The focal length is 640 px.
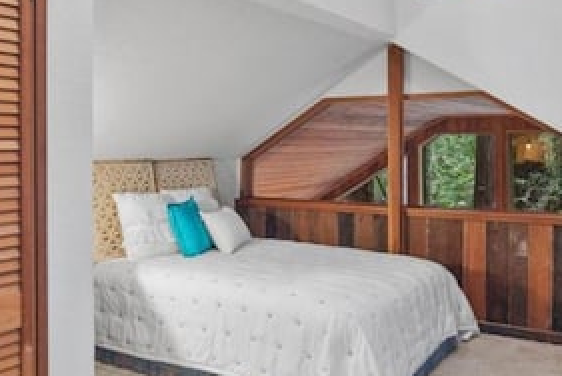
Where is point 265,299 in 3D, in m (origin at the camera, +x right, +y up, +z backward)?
(-0.08, -0.54, -3.17)

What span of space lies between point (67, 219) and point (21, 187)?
18cm

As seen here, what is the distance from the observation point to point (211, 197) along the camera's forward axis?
4.65m

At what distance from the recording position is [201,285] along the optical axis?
3.41 metres

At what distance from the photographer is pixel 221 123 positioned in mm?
4492

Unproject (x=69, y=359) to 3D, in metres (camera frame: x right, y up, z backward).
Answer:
(-0.62, -0.50, -1.92)

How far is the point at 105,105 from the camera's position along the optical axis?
142 inches

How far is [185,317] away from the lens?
3390mm

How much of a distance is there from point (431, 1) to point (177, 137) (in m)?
1.89

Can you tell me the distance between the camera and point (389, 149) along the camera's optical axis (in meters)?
4.39

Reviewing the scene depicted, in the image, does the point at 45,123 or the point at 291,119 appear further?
the point at 291,119

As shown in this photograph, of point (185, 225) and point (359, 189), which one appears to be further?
point (359, 189)

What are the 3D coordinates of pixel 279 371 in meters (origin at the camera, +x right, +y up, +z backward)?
(-0.01, -0.85, -3.07)

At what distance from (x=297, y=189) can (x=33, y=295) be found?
3.31 m

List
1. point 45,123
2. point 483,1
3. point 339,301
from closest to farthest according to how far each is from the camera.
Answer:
1. point 45,123
2. point 339,301
3. point 483,1

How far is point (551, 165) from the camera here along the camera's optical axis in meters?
4.11

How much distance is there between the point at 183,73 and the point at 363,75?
57.9 inches

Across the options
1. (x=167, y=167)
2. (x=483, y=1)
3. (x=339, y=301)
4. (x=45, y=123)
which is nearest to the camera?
(x=45, y=123)

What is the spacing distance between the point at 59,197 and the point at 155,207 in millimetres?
2280

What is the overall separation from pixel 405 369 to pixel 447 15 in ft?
6.89

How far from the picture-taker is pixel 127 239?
4.01 meters

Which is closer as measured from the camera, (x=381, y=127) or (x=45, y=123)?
(x=45, y=123)

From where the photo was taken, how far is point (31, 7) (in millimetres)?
1743
